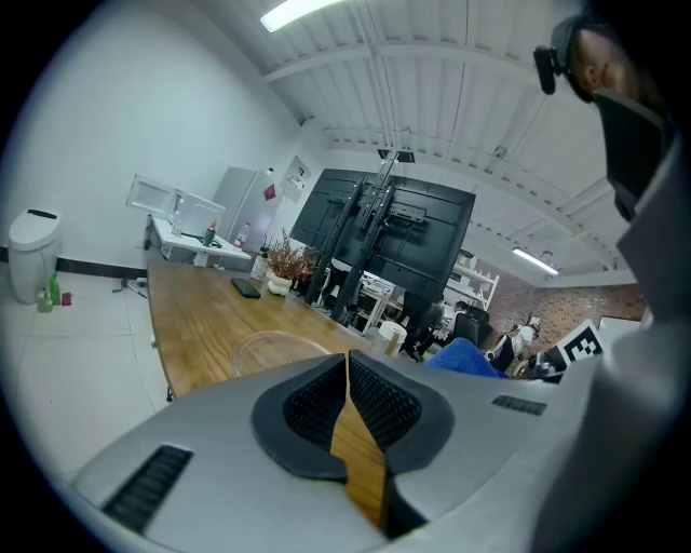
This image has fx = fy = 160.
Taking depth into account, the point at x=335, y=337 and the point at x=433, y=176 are 2.94 m apart.
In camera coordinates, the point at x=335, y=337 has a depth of 0.56 m.
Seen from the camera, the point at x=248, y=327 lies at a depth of 0.39 m.
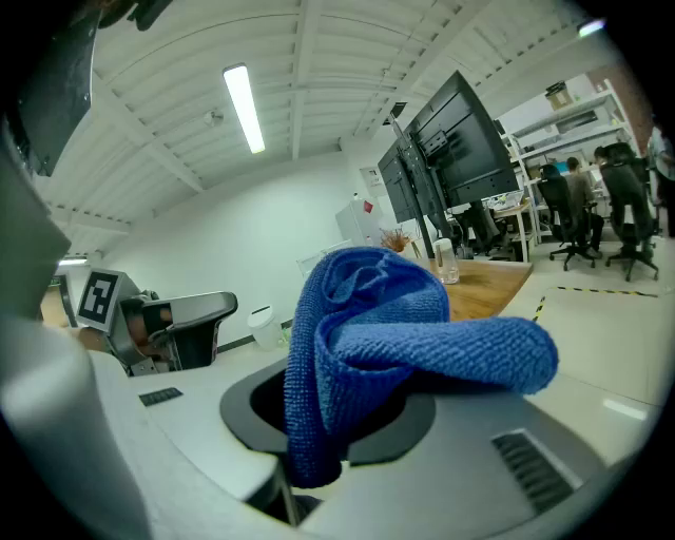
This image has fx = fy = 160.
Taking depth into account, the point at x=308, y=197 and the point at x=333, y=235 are 0.77 m apart.
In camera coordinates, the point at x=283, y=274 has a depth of 2.48 m.
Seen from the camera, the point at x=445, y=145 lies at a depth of 0.64 m.
